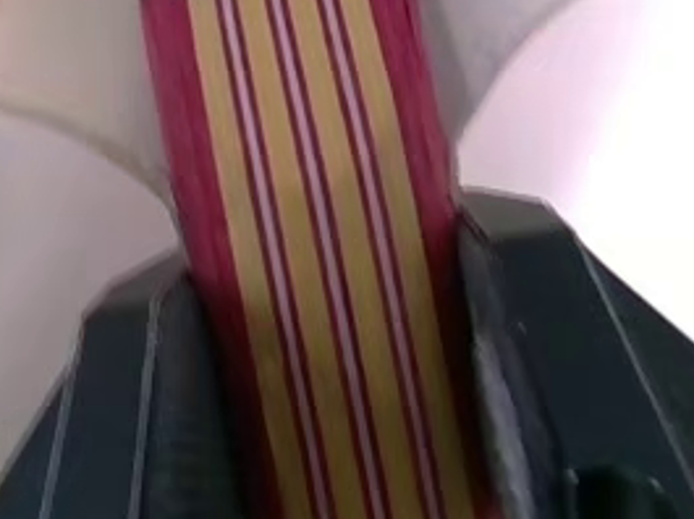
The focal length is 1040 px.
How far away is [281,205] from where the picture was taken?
0.089 m

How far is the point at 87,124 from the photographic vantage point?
0.096 meters

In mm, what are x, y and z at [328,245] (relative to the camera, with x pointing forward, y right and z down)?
(89, -2, -1)

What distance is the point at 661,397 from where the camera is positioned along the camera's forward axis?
69 millimetres

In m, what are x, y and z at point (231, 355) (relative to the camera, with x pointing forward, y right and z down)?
(0.088, -0.010, 0.008)

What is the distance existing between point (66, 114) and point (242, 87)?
0.060ft

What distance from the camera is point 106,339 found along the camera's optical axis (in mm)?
80

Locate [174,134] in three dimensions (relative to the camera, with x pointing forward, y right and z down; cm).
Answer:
(9.0, -1.5, -1.1)

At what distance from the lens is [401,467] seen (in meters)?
0.089

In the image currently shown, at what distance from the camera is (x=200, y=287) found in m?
0.089

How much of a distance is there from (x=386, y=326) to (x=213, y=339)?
0.015 metres

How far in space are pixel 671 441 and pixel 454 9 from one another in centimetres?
5.0

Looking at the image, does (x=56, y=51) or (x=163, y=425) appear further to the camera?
(x=56, y=51)

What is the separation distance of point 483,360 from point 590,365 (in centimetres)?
1.4

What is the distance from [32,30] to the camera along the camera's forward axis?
0.313ft

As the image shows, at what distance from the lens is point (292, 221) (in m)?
0.089

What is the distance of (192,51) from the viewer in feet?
0.298
